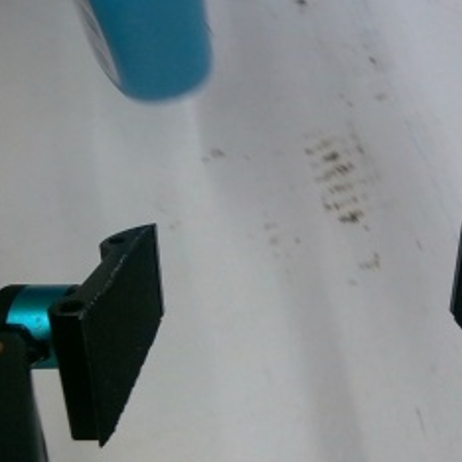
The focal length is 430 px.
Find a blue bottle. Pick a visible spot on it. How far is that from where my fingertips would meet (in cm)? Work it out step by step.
Where the fingertips would meet: pixel (295, 257), depth ≈ 11.2 cm
Blue bottle: pixel (147, 30), depth ≈ 11.3 cm
Ahead = object depth − fingertip depth = 11.3 − 11.2 = 0.1 cm
Right of the fingertips ≈ -3.9 cm
Down from the fingertips ≈ -6.0 cm
Distance = √(ahead² + right² + down²) = √(0.1² + (-3.9)² + (-6.0)²) = 7.2 cm
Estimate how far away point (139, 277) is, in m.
0.090
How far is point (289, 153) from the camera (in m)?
0.304
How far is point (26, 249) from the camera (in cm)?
29.2
